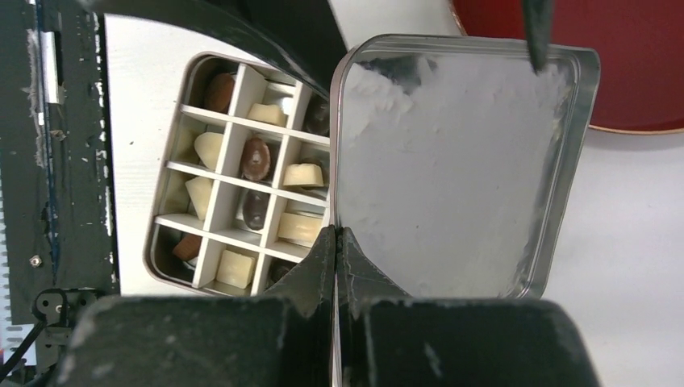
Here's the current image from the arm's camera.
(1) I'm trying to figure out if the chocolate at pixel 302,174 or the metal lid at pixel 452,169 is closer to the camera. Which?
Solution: metal lid
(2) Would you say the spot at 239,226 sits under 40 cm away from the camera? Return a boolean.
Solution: true
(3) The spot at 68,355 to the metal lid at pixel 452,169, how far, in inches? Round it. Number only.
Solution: 7
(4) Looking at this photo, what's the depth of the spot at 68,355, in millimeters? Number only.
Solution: 31
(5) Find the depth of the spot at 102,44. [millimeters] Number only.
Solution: 331
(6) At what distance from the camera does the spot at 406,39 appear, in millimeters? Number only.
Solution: 132
